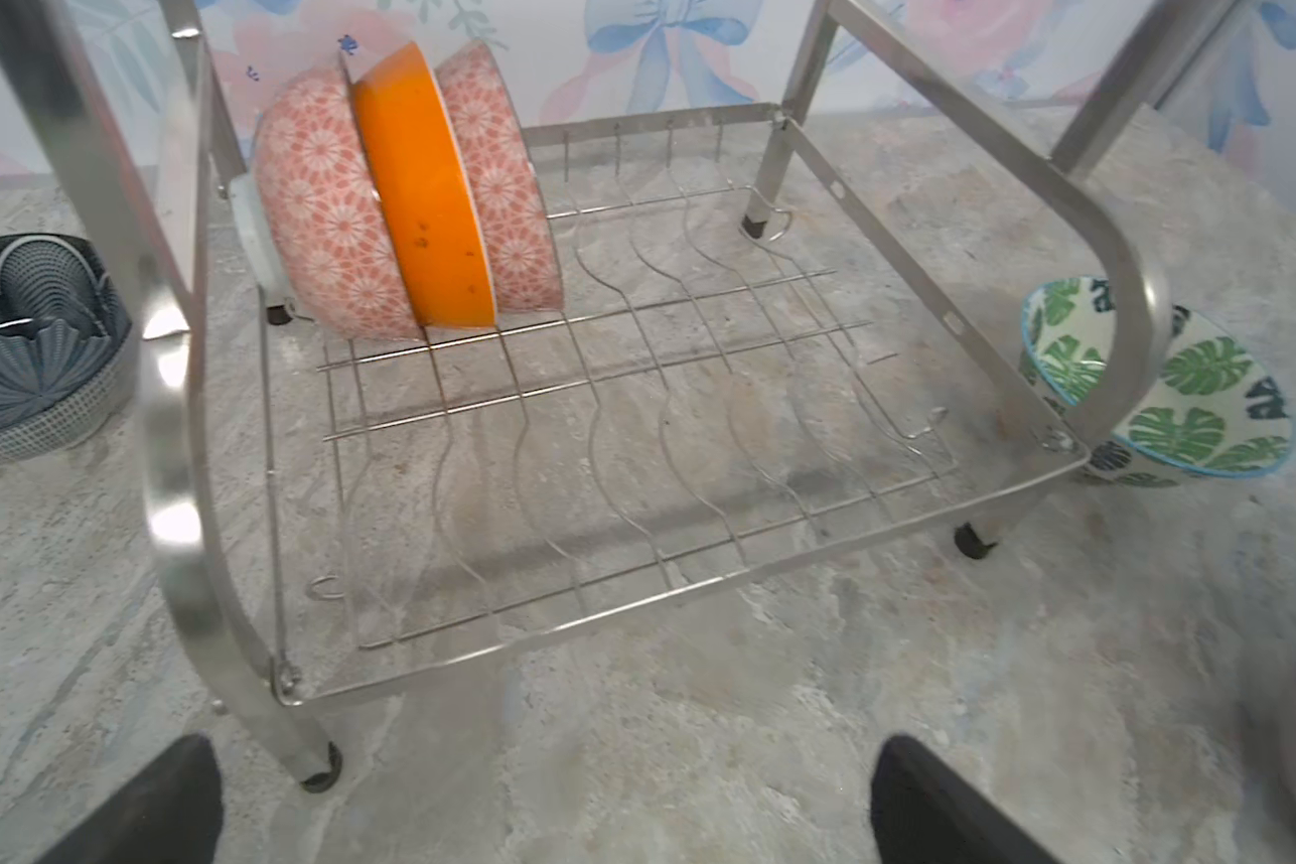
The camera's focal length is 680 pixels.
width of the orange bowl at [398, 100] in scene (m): 0.03
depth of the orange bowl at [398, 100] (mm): 254
